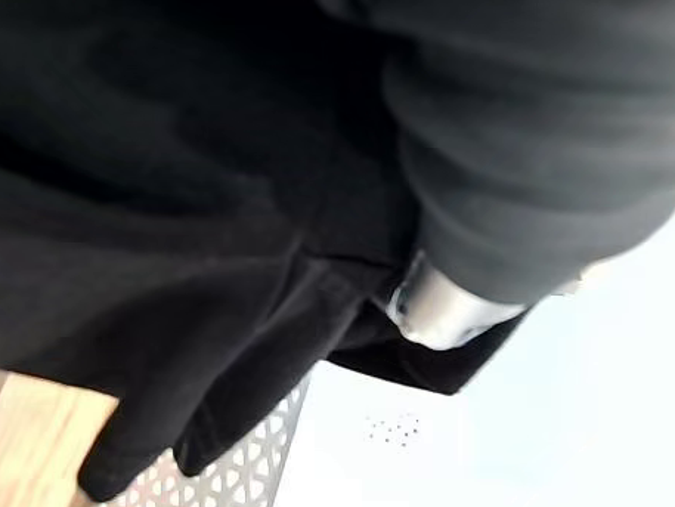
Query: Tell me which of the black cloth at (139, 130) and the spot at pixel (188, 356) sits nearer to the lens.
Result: the black cloth at (139, 130)
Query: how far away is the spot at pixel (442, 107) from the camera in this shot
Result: 64 mm
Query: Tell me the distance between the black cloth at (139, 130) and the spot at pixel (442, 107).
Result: 52 mm
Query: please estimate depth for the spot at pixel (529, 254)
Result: 76 mm
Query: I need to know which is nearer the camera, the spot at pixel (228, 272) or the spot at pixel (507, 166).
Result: the spot at pixel (507, 166)
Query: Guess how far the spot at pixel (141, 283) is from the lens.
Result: 92 mm
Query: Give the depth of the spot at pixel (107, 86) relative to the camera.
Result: 75 mm
